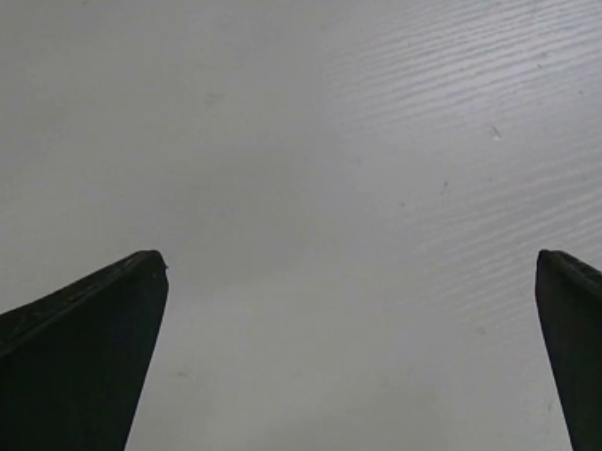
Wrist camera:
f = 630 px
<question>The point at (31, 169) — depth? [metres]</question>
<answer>~0.302 metres.</answer>
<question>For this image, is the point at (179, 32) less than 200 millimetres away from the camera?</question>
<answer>No.</answer>
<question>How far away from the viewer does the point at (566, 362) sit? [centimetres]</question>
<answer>~12.5 centimetres.</answer>
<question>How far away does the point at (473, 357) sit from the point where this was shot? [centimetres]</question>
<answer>~28.0 centimetres.</answer>
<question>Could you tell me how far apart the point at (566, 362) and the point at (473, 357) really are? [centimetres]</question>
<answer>~15.9 centimetres.</answer>
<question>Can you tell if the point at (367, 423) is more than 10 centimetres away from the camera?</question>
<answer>Yes.</answer>
